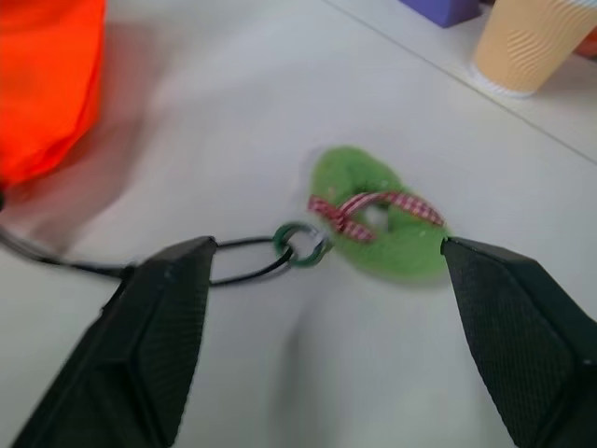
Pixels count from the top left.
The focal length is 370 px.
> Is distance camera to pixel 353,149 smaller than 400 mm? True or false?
True.
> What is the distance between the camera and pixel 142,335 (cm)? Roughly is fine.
Approximately 6 cm.
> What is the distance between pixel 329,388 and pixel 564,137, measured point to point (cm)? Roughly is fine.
Around 27 cm, point to point.
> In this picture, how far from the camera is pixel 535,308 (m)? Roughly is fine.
Pixel 535,308 sits about 0.06 m away.
